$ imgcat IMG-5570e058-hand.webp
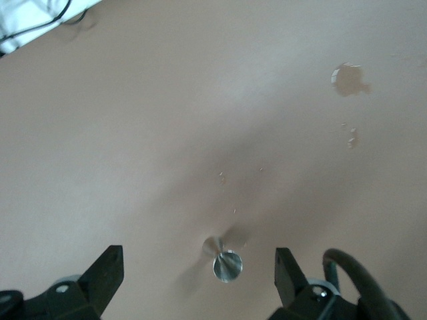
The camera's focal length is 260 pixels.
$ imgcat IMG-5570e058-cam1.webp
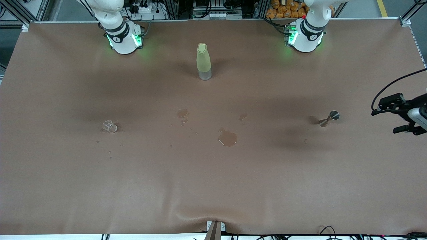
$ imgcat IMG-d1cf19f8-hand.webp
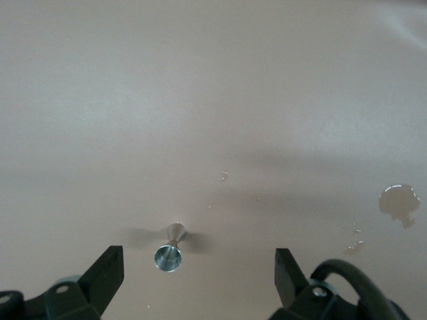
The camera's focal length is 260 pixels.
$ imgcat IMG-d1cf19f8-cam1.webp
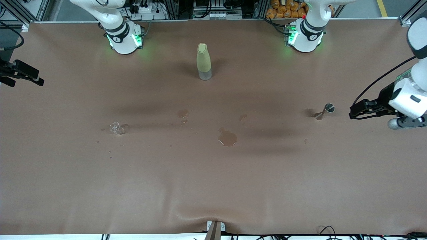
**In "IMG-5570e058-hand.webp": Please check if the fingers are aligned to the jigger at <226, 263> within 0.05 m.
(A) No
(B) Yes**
(A) No

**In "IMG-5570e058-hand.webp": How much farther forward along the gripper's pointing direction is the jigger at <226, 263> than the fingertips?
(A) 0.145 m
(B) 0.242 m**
(B) 0.242 m

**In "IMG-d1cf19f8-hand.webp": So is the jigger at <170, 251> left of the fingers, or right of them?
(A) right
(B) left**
(B) left

